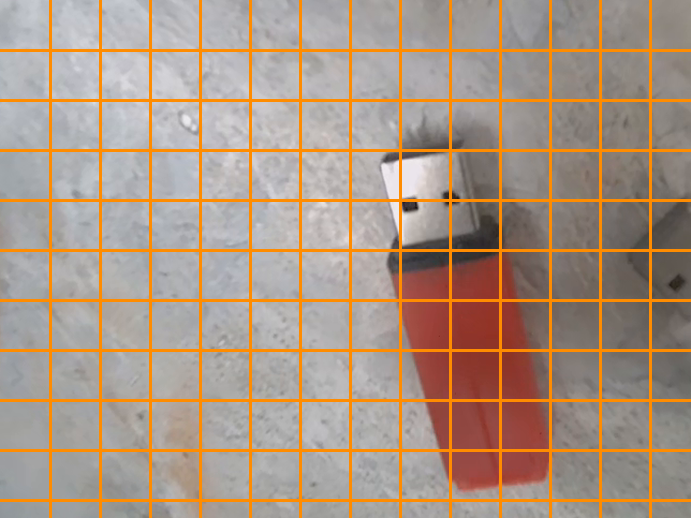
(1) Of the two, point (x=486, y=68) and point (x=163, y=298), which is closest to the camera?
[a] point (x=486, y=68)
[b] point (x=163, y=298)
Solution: a
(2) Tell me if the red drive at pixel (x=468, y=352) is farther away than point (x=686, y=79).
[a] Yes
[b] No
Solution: a
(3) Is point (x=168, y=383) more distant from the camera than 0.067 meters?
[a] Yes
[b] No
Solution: a
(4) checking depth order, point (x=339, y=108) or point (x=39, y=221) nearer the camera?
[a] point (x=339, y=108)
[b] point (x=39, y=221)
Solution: a
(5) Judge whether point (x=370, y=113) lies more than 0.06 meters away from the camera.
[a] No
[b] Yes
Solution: b
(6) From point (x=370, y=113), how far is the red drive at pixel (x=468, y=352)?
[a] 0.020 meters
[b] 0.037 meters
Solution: b
